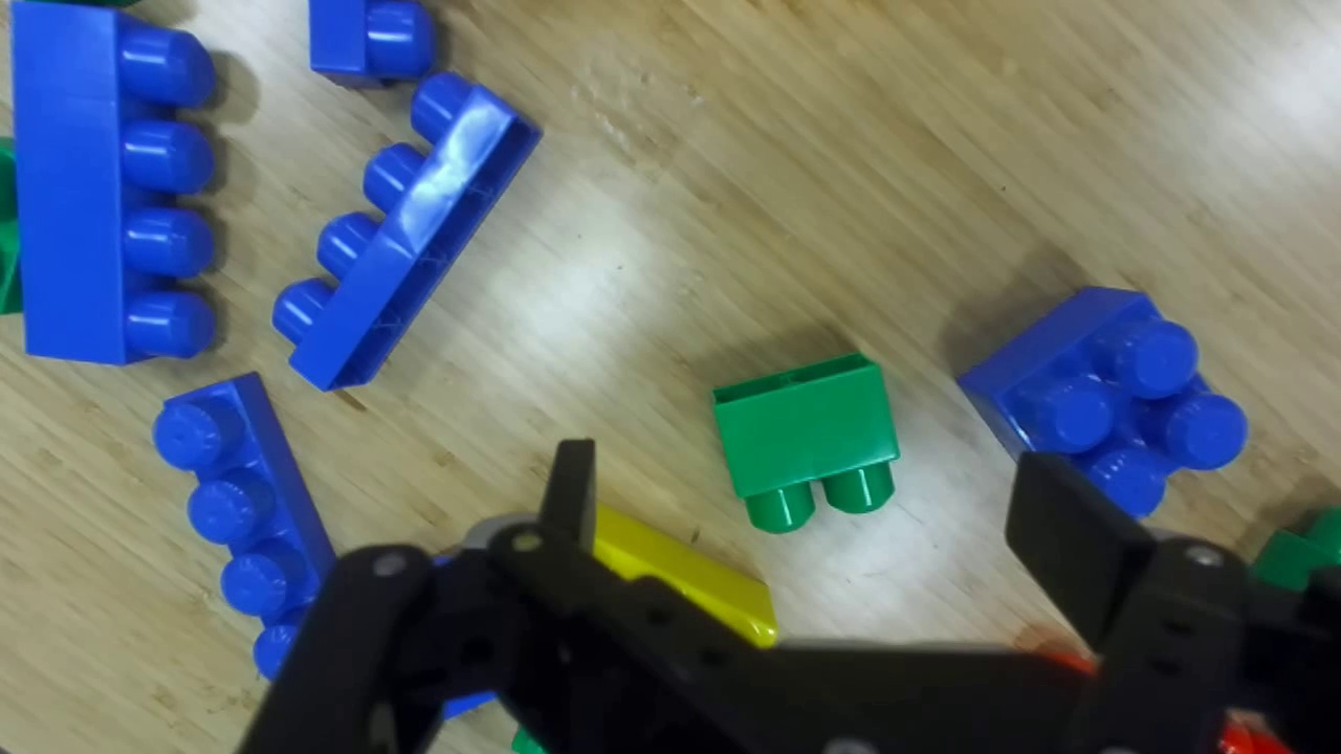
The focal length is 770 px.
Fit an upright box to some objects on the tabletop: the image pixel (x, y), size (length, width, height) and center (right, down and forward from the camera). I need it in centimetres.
- blue toy block: [433, 204], [12.6, 4.2, 3.4], [-10.3, -5.6, 29.6] cm

